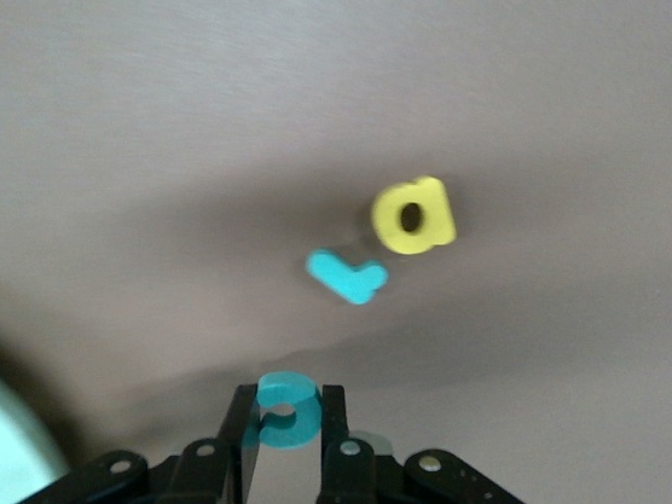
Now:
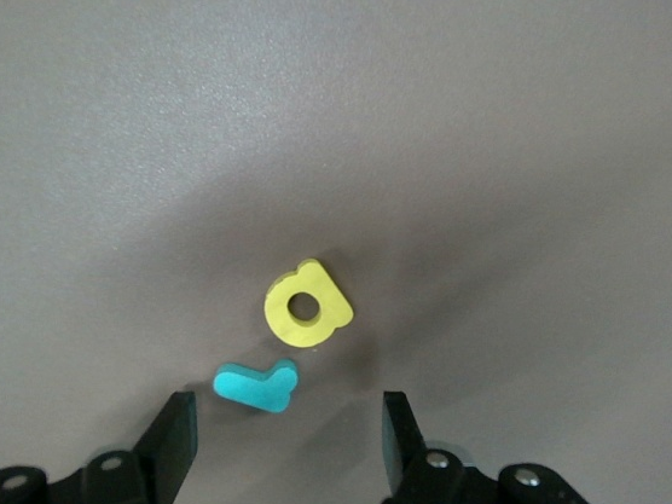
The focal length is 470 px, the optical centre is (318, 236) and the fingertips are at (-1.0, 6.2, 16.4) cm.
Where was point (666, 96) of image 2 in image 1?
out of view
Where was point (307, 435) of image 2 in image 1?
[379, 332]
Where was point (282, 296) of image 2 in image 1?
[394, 202]
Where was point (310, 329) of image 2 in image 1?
[410, 238]
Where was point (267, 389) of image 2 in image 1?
[354, 281]
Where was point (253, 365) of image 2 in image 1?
[347, 257]
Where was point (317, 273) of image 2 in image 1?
[434, 190]
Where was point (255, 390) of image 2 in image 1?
[344, 278]
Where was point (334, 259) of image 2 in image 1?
[451, 183]
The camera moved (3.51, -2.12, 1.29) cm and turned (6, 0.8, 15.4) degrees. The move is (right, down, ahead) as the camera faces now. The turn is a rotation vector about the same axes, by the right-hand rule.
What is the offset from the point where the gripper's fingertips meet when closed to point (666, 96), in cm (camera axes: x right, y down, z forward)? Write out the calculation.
Same point in image 1: out of view, so can't triangulate
Estimated depth ≈ 15.6 cm
Right of the camera ≈ 11.7 cm
Down from the camera ≈ -4.7 cm
Offset = (right, down, depth) − fingertips = (11.7, -4.7, 15.6) − (-1.0, 6.2, 16.4) = (12.7, -10.9, -0.8) cm
Would the fingertips close on that exact spot? no
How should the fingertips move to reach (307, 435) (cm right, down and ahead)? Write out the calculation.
Same point in image 1: (379, 332)
Lens distortion: small
Corrected for the turn = (379, 332) rotated by (-6, -0.8, -15.4) degrees = (404, 364)
Parallax in x = 404 − 307 = 97 px
Pixels from centre = 404 − 318 = 86 px
Depth = (focal length × move right − pixels from centre × move ahead) ÷ parallax = (470 × 3.51 − 86 × 1.29) ÷ 97 = (1649.7 − 110.94) ÷ 97 = 1538.76 ÷ 97 = 15.9 cm
Right of the camera = (x − centre x) × depth ÷ focal length = (307 − 318) × 15.9 ÷ 470 = -0.4 cm
Down from the camera = (y − centre y) × depth ÷ focal length = (435 − 236) × 15.9 ÷ 470 = 6.7 cm
Offset = (right, down, depth) − fingertips = (-0.4, 6.7, 15.9) − (-1.0, 6.2, 16.4) = (0.6, 0.5, -0.5) cm
Would the fingertips close on that exact spot? yes
